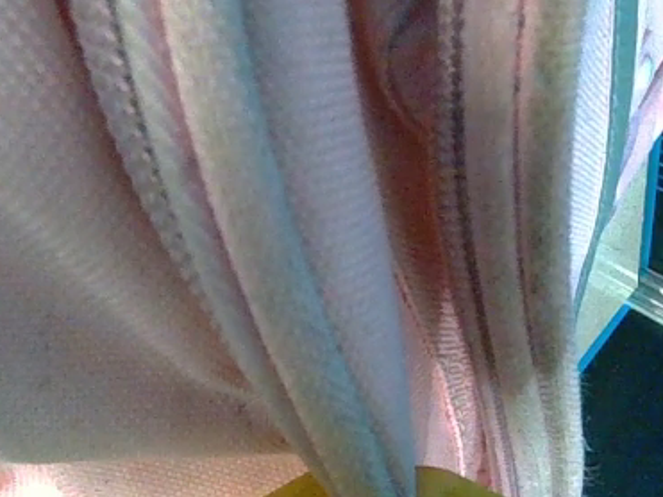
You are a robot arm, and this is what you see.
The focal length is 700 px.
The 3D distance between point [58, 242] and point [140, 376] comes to 0.8 inches.
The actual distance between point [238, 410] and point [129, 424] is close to 0.5 inches.
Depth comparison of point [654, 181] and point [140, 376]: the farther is point [654, 181].
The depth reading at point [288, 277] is 2.5 inches.
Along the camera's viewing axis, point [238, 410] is 3.4 inches out.
